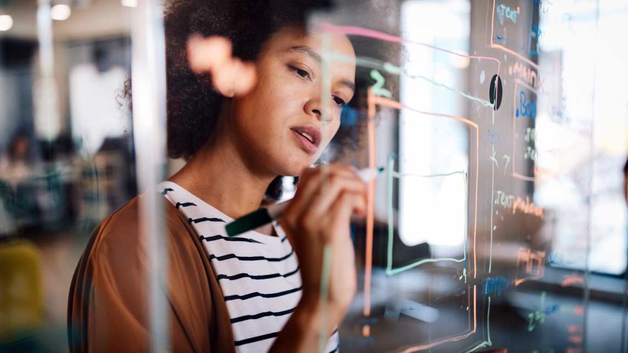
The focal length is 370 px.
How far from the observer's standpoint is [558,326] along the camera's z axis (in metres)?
1.03

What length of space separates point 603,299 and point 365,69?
1822 mm

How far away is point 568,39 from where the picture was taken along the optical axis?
1.02 m

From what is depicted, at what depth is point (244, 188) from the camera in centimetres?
49

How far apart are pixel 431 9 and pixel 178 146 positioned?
452mm

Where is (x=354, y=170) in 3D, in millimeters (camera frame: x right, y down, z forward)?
(55, -8, 508)

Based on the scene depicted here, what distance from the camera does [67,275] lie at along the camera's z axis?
1.12ft

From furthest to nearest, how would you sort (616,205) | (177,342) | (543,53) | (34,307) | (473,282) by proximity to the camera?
(616,205) > (543,53) > (473,282) > (177,342) > (34,307)

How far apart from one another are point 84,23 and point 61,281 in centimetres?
24

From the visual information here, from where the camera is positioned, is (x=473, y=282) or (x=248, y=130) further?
(x=473, y=282)

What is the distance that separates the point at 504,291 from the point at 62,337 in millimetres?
816

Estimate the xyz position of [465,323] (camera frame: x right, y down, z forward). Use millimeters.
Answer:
(290, 282, 714)

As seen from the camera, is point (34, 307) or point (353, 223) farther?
point (353, 223)

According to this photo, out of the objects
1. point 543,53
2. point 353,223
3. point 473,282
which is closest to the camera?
point 353,223

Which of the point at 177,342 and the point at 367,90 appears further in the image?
the point at 367,90

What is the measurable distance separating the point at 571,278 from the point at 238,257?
107 centimetres

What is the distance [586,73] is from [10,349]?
1380 millimetres

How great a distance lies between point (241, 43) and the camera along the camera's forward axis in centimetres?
44

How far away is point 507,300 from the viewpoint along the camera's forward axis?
2.75 ft

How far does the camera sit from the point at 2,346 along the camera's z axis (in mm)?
332

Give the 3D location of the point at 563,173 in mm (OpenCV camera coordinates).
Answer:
(682, -9, 1021)

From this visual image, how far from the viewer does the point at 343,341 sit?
1.72ft

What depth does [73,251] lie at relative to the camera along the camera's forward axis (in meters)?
0.35
